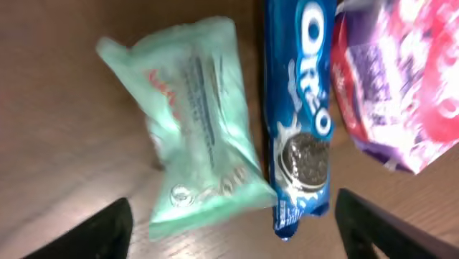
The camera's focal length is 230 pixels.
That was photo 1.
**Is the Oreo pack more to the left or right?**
right

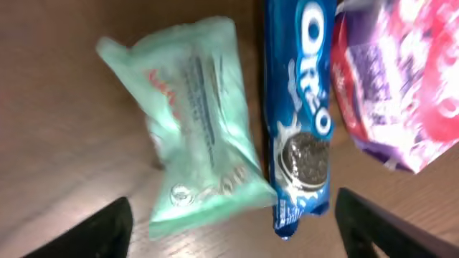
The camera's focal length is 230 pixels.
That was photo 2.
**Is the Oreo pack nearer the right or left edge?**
right

